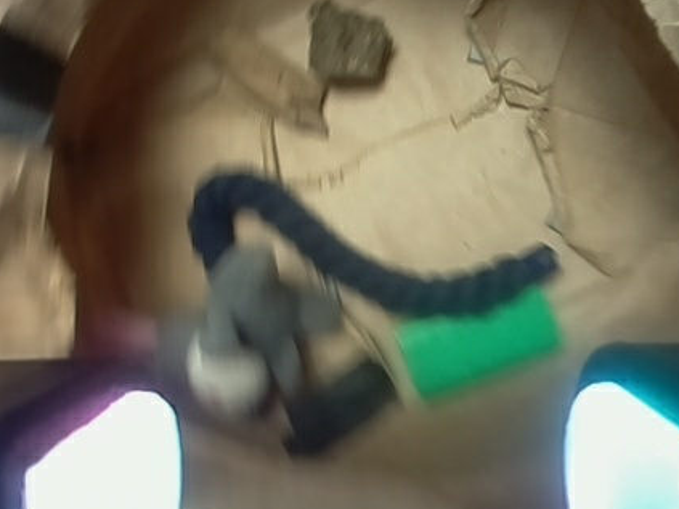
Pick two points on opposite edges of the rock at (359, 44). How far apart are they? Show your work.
Physical span ≈ 3.6 cm
Edges: (309, 44), (392, 44)
Span in the image = 392 - 309 = 83 px
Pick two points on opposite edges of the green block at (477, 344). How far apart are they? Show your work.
Physical span ≈ 6.1 cm
Edges: (404, 363), (557, 325)
Span in the image = sqrt((557 - 404)^2 + (363 - 325)^2) = 158 px
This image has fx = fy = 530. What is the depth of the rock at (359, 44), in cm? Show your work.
Depth = focal length * physical span / span in the image = 530 * 3.6 / 83 = 23.0 cm
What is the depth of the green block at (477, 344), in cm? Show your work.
Depth = focal length * physical span / span in the image = 530 * 6.1 / 158 = 20.5 cm
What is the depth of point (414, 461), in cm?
21.2
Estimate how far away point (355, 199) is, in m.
0.235
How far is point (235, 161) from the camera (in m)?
0.243
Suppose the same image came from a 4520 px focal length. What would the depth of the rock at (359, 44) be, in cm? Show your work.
Depth = focal length * physical span / span in the image = 4520 * 3.6 / 83 = 196.0 cm
